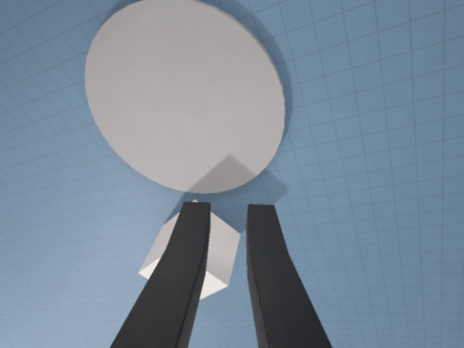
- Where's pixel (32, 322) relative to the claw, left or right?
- Should be left.
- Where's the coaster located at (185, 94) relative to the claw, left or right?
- Should be left.
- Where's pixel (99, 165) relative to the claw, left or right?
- Should be left.
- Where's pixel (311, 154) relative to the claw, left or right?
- Should be right.
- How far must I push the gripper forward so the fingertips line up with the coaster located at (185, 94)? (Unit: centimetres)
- Estimated 6.5 cm.
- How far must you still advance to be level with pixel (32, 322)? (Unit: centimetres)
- Estimated 11.8 cm.
